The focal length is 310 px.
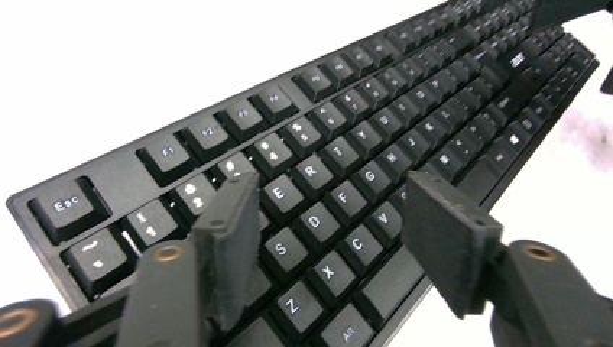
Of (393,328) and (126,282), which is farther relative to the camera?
(393,328)

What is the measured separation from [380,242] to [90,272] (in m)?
0.110

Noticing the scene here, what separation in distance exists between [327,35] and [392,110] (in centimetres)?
8.7

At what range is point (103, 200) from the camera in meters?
0.115

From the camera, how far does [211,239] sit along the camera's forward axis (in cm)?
6.7

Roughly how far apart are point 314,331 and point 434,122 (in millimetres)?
132

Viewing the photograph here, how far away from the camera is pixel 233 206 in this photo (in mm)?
78

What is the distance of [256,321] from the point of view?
0.359 feet

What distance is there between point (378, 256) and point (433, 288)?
0.142 feet

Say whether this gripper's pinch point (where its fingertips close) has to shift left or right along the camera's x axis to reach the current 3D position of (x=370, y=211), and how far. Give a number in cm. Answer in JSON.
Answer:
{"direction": "right", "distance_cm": 2.1}

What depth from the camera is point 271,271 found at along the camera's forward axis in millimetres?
121

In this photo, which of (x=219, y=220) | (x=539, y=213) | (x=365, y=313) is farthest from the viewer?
(x=539, y=213)

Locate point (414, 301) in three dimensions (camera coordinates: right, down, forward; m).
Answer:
(0.047, 0.055, 0.136)

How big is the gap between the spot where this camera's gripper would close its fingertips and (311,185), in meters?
0.026

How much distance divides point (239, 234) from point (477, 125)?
17.7cm

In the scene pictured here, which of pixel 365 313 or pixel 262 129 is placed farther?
pixel 262 129

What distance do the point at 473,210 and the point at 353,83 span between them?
0.123 m

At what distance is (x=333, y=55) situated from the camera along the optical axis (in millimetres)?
184

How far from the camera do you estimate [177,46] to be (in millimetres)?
181

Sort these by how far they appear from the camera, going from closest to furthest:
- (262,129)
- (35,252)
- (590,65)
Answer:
(35,252) → (262,129) → (590,65)

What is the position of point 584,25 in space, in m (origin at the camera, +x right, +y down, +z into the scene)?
(0.319, -0.171, 0.359)

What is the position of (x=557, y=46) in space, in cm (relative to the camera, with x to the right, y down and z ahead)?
(22.6, -11.4, 28.0)

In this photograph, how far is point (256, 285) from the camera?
4.50 inches

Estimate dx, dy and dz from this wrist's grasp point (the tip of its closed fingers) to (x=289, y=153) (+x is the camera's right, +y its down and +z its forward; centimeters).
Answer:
(-1.7, -1.6, 2.8)

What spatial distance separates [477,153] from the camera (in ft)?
0.614

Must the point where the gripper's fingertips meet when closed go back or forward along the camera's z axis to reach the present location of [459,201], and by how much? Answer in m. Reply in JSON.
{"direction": "back", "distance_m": 0.032}

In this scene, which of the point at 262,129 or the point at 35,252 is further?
the point at 262,129
